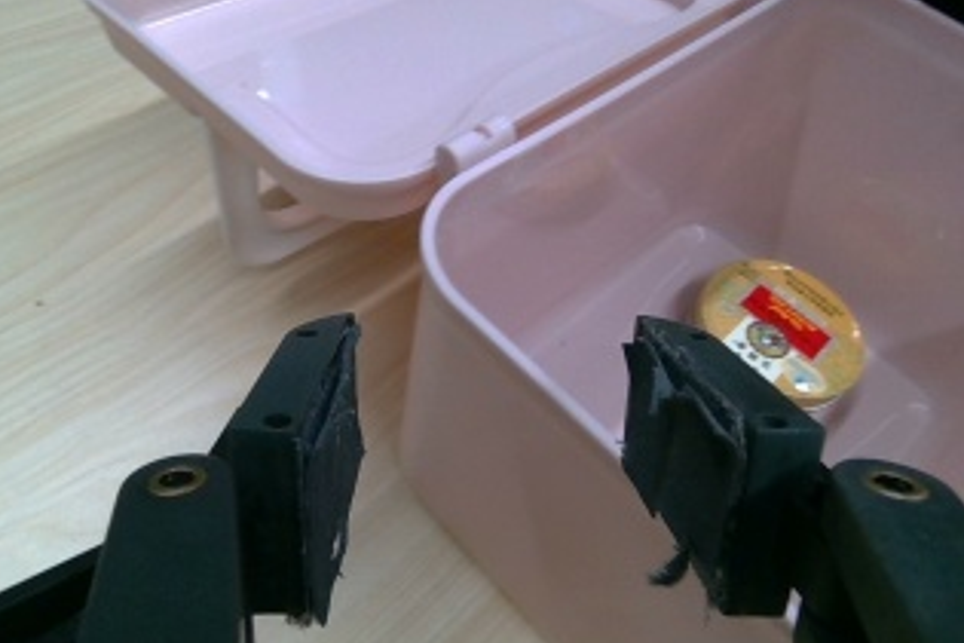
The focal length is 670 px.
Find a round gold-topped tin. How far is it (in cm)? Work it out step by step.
Location: (775, 313)
Opposite edges: (721, 273), (856, 379)
Span in pixels = √((856 - 721)² + (379 - 273)²) = 172 px
True span ≈ 6.7 cm
Depth = focal length × true span / span in pixels = 670 × 6.7 / 172 = 26.1 cm
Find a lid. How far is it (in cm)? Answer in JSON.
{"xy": [362, 68], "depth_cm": 22.7}
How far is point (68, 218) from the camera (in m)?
0.290
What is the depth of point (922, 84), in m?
0.236
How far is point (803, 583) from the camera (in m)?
0.076
